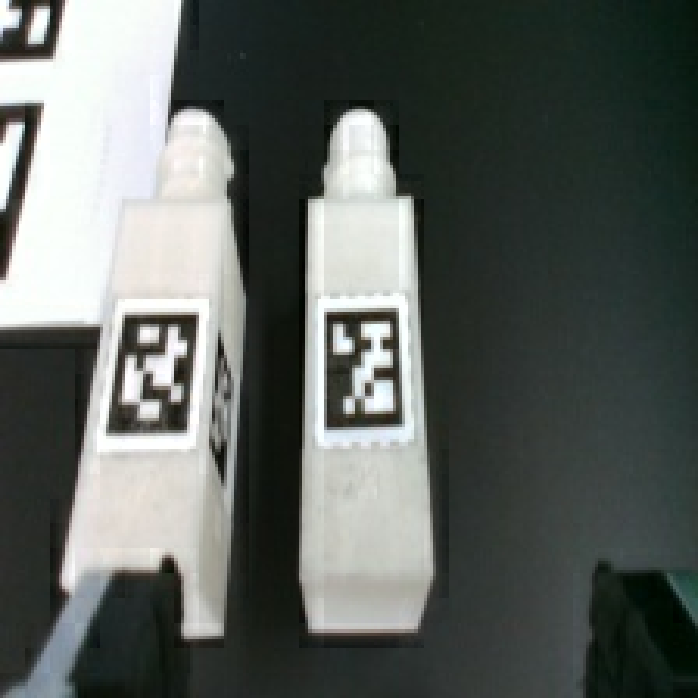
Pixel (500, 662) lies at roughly 13 cm from the camera.
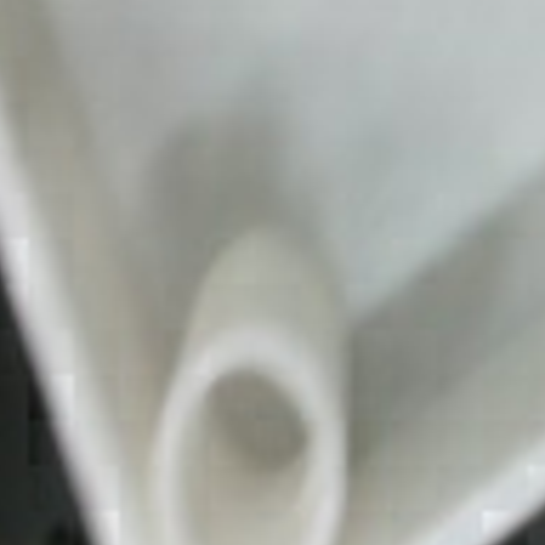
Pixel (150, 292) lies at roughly 17 cm from the camera.
